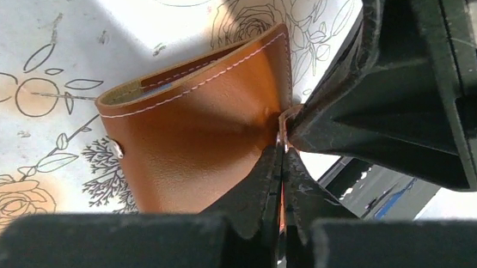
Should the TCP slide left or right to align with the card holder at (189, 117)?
left
